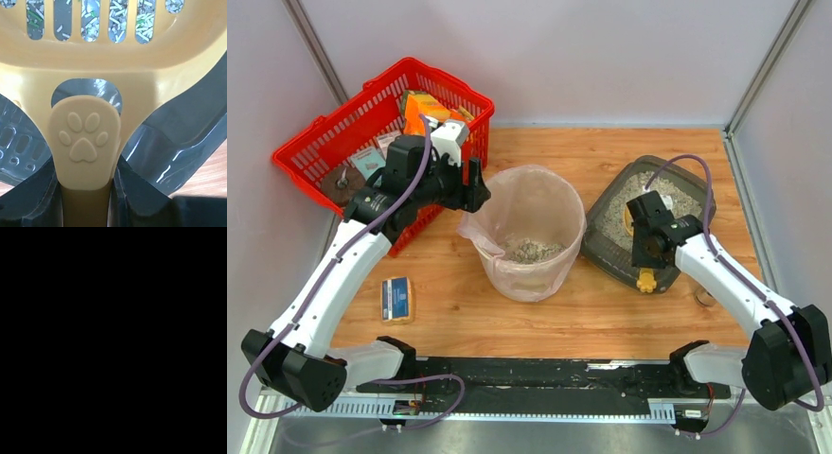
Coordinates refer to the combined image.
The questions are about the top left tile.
Distance of the spot at (140, 151) from the lens (centimetres)? Roughly is fine.
About 17 centimetres
Which is the closer of the two, the spot at (182, 164) or the yellow slotted scoop seen at (86, 56)?
The yellow slotted scoop seen at (86, 56)
Next: depth of the spot at (32, 168) minus depth of the spot at (90, 173). (in centimetres) Roughly is fine.
About 6 centimetres
The spot at (206, 28) — depth (centimetres)? Roughly is fine.
About 10 centimetres
Estimate the camera's range to the spot at (98, 145). (in centimetres) Roughly is fine.
About 9 centimetres
Estimate the distance from the camera to the spot at (209, 5). (in centimetres) Roughly is fine.
About 10 centimetres
Estimate the real-world distance between the spot at (98, 145) and the yellow slotted scoop seen at (86, 56). (in centimetres) Roughly is fine.
About 3 centimetres
